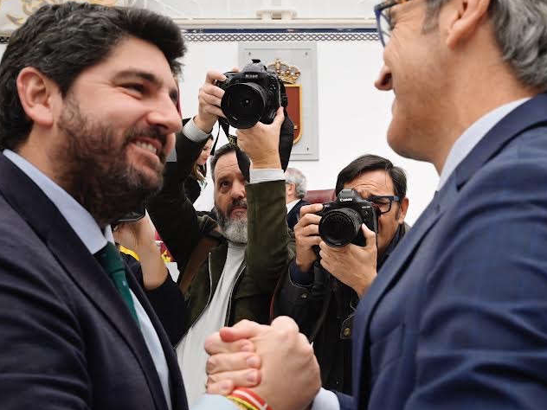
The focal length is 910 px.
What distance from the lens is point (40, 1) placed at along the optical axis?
6.66 meters

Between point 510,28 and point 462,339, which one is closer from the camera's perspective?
point 462,339

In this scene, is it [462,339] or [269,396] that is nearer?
[462,339]

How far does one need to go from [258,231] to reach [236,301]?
241 millimetres

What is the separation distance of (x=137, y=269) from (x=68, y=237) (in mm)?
907

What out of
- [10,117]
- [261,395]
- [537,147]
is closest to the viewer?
[537,147]

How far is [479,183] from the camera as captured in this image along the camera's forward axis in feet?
2.57

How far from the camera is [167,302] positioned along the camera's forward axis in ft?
7.24

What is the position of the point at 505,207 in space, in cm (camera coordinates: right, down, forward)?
(19, 0, 74)

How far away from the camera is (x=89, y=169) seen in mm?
1209

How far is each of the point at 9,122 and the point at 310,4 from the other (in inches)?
251

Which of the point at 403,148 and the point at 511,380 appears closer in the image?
the point at 511,380

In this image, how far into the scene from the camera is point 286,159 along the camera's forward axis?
2.38 m

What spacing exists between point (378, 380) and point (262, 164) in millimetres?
1444

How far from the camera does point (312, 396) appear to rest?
3.67 feet

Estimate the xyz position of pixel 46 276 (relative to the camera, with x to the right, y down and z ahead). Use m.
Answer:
(-0.25, 0.08, 1.02)

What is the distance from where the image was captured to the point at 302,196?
134 inches

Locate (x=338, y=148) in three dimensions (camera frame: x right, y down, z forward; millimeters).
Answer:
(509, -438, 6995)

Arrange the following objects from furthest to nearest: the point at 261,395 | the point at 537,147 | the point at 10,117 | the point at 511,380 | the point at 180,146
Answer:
the point at 180,146 → the point at 10,117 → the point at 261,395 → the point at 537,147 → the point at 511,380

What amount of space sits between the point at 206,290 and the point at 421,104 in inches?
62.5

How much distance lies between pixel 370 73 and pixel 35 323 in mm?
6326

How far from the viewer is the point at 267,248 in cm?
235

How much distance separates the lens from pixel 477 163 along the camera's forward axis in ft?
2.92
